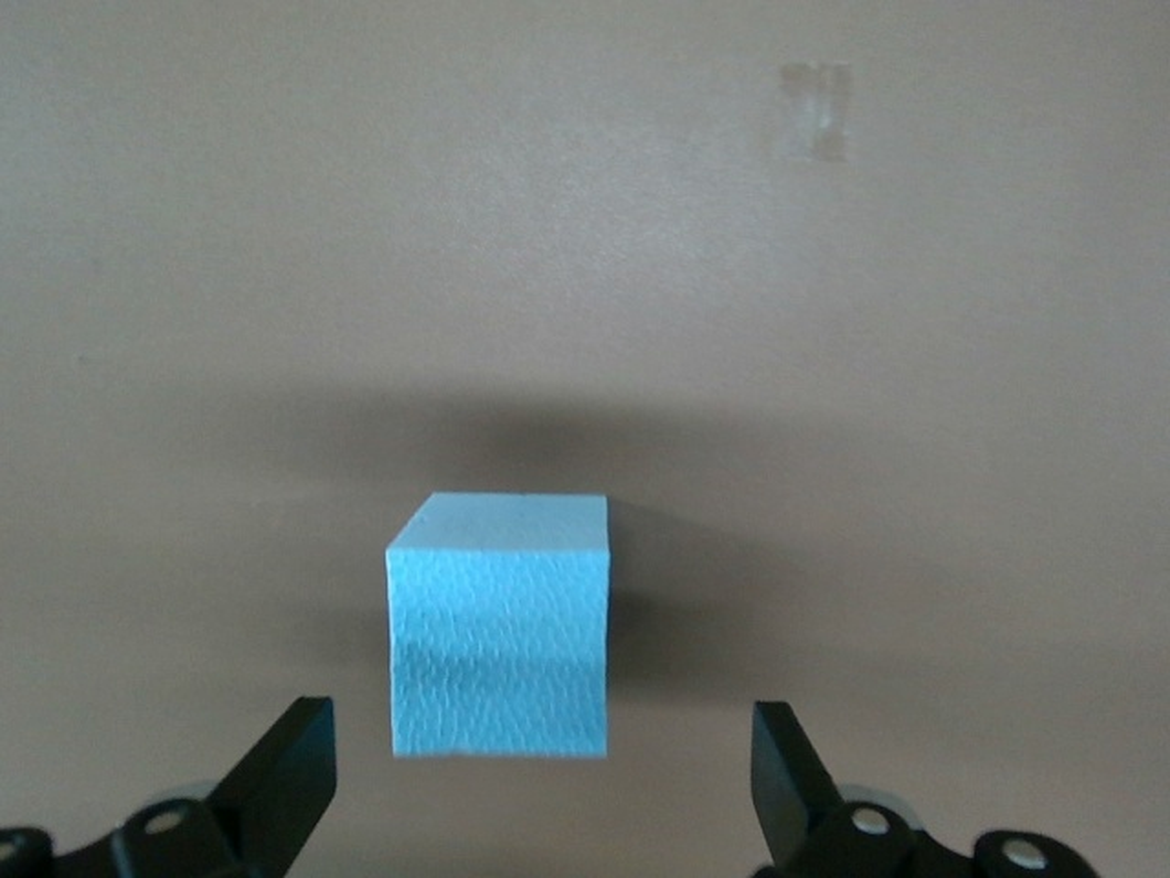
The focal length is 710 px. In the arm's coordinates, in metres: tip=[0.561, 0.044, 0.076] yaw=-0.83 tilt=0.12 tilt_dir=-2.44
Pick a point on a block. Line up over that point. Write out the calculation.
Block: at (501, 622)
Going straight down, the gripper lands at: (547, 706)
Gap right in the picture ~ -0.009 m
Gap up in the picture ~ 0.021 m
Picture right, in the arm's axes = (cos(yaw), sin(yaw)) = (cos(-0.83), sin(-0.83)) = (0.675, -0.738)
Picture up, in the arm's axes = (-sin(yaw), cos(yaw)) = (0.738, 0.675)
Move = gap right * picture right + gap up * picture up = -0.009 * (0.675, -0.738) + 0.021 * (0.738, 0.675) = (0.009, 0.021) m
Goal = tip + move = (0.561, 0.044) + (0.009, 0.021) = (0.570, 0.065) m
Length of the move = sqrt(0.009**2 + 0.021**2) = 0.023 m
Lined up to begin with (within 0.02 m)? 0.023 >= 0.02, so no
